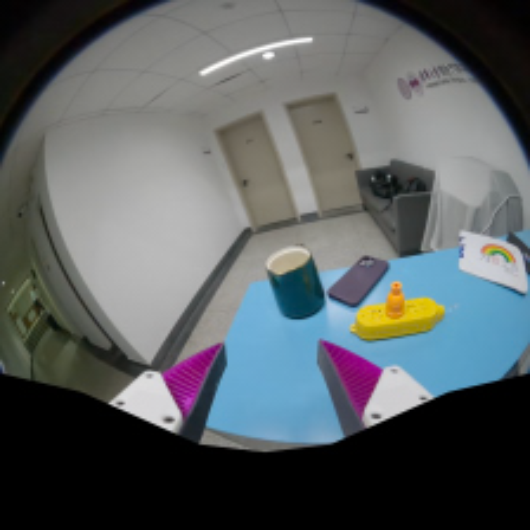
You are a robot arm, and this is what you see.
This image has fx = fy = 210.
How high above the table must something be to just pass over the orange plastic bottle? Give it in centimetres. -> 8.4cm.
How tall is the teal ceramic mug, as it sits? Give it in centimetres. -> 11.3cm.
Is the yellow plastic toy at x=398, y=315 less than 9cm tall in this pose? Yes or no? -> Yes.
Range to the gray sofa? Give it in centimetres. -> 141.3cm.
